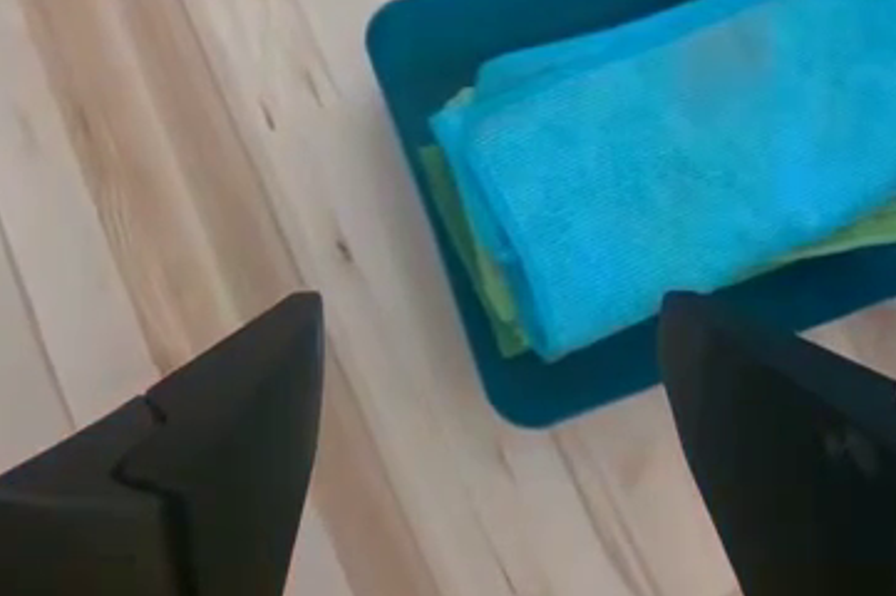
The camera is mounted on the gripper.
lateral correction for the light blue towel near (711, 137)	right
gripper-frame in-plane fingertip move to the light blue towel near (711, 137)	right 4.1 inches, down 1.6 inches
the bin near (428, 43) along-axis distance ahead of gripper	10.0 inches
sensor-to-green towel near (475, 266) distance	13.2 inches
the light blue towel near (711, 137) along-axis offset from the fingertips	8.2 inches
